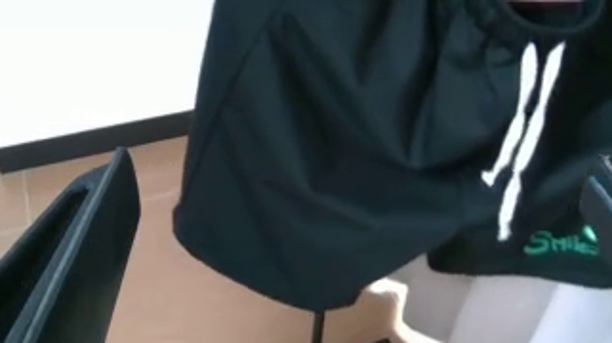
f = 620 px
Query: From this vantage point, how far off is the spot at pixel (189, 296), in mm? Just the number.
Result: 1607
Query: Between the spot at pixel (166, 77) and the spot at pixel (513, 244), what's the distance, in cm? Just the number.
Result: 163.6
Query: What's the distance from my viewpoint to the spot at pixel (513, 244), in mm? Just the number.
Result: 654
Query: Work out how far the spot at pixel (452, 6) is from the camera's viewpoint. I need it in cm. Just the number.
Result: 51.8
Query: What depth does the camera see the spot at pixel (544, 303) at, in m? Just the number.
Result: 1.024
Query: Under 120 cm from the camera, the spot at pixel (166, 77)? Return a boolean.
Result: false
